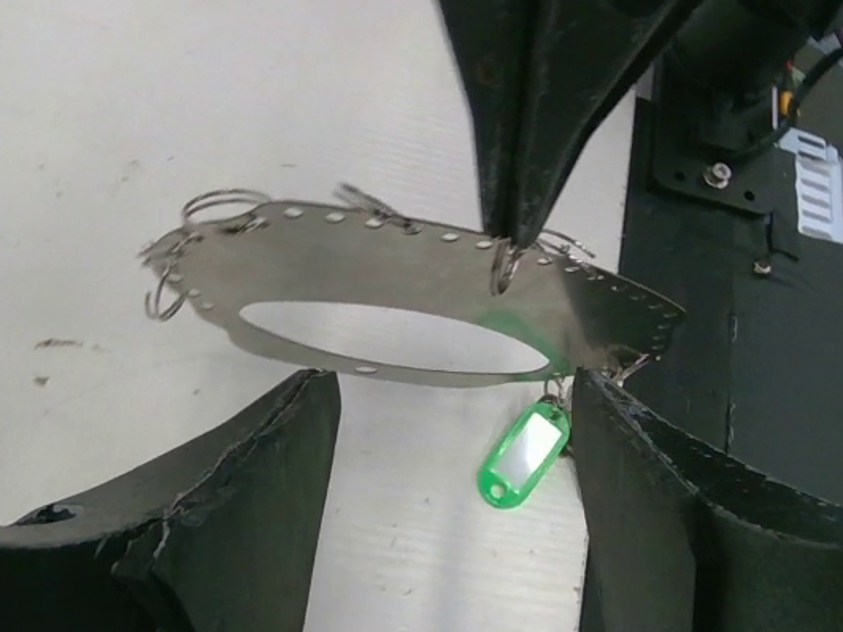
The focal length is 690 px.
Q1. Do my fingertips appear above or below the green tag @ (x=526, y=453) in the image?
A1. above

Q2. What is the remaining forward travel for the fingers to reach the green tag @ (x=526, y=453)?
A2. 60 millimeters

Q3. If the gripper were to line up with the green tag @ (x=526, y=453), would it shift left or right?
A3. right

